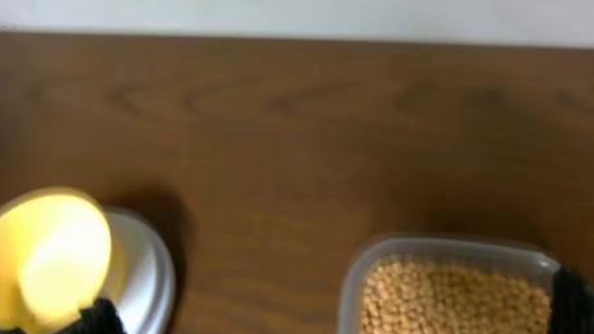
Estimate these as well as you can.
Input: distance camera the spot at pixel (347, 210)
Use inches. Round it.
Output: 16 inches
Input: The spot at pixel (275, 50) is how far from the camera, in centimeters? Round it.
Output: 51 centimeters
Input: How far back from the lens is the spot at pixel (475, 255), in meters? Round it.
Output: 0.29 meters
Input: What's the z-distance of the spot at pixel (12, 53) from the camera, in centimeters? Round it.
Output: 57 centimeters
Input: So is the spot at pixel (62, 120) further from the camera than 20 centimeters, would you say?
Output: yes
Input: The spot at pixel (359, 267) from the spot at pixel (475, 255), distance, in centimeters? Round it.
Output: 8 centimeters
